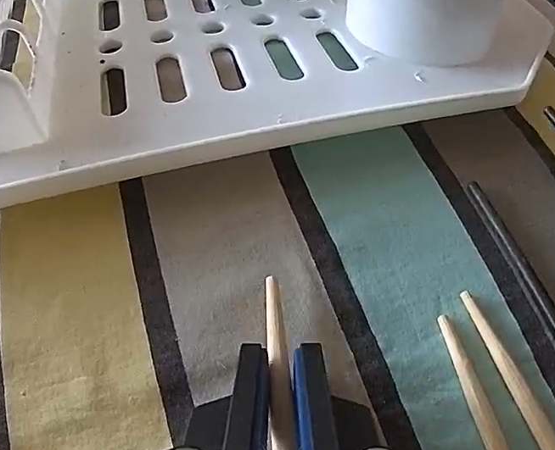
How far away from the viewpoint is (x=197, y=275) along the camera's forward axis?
0.492 feet

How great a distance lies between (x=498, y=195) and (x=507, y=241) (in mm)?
22

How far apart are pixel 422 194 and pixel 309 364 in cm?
8.5

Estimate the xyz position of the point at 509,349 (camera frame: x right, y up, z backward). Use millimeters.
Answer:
(67, -36, -138)

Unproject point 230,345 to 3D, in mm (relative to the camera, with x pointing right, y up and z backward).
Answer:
(-13, -32, -138)

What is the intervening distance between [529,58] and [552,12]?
102 mm

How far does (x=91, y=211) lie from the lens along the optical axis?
0.163 meters

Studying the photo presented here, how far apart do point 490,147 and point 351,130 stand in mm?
59

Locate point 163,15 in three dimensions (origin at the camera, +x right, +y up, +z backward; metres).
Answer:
(-0.054, 0.099, -0.228)

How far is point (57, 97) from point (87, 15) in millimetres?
66

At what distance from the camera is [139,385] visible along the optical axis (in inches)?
5.10

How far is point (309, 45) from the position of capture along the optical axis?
208 millimetres

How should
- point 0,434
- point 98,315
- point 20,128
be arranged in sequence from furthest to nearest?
point 20,128 > point 98,315 > point 0,434

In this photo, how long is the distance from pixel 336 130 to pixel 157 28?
10.5 cm

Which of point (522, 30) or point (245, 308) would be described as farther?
point (522, 30)

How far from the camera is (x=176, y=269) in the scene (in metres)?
0.151

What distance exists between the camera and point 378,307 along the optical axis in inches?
5.73

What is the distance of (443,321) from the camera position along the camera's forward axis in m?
0.141

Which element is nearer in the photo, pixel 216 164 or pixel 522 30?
pixel 216 164

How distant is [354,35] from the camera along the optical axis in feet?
0.691

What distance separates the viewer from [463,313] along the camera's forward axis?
0.144 meters

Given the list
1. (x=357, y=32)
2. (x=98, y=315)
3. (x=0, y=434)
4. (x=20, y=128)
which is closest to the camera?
(x=0, y=434)

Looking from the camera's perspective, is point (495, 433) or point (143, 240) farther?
point (143, 240)
